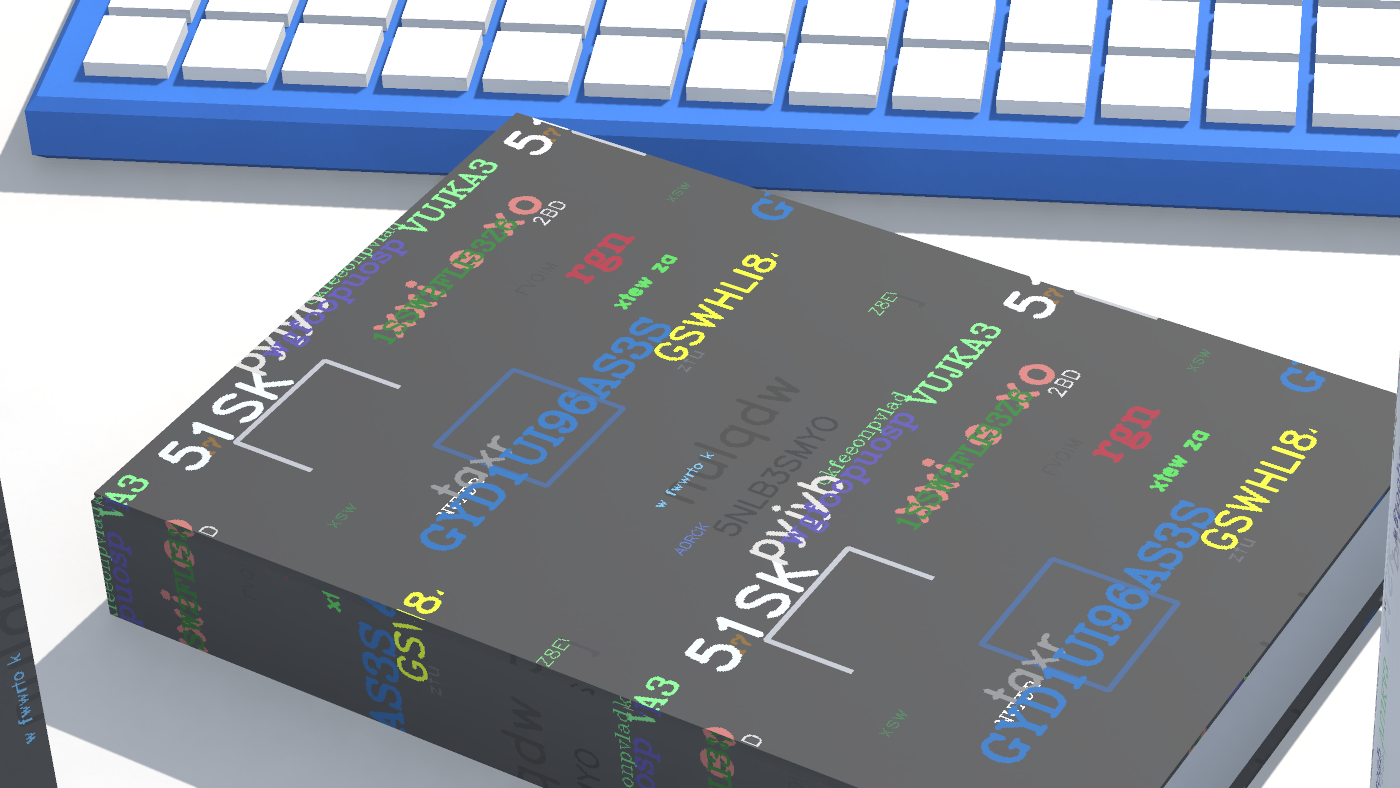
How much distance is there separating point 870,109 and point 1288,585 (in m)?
0.162

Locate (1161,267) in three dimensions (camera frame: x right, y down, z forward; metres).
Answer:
(0.082, -0.023, 0.772)

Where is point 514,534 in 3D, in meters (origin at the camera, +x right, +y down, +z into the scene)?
(-0.029, 0.022, 0.682)

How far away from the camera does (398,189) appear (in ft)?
2.630

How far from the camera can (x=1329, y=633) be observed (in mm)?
684

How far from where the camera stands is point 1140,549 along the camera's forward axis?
672 millimetres

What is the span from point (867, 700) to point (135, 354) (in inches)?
7.07

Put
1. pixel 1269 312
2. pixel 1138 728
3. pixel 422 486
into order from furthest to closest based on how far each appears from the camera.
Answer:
pixel 1269 312 → pixel 422 486 → pixel 1138 728

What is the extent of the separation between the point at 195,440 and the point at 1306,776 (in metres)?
0.187

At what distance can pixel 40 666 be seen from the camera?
27.56 inches

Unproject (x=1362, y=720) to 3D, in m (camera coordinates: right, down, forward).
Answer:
(0.104, 0.051, 0.676)

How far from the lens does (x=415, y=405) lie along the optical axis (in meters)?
0.709

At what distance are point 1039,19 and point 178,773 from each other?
23.2 cm

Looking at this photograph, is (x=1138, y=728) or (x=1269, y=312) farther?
(x=1269, y=312)

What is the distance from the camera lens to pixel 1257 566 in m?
0.668

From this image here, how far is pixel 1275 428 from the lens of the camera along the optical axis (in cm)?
69.4

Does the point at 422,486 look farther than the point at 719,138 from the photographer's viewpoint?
No

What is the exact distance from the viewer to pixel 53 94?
0.806 meters

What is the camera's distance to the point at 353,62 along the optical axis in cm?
80.5

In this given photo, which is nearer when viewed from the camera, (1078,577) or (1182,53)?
(1078,577)

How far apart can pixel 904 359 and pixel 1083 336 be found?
0.099 feet

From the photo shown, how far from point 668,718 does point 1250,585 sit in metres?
0.093

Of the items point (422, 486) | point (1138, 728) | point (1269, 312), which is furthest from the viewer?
point (1269, 312)
